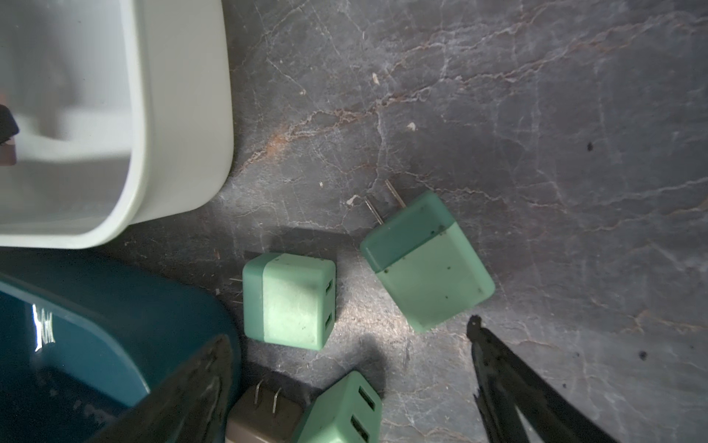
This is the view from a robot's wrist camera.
Which side of the frame should the arm head for if it wants to touch the white tub at (116, 88): left or right? Format: JSON -> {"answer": "left"}
Pushing the white tub at (116, 88) leftward: does that bring it nearer the image centre? Format: JSON -> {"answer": "no"}
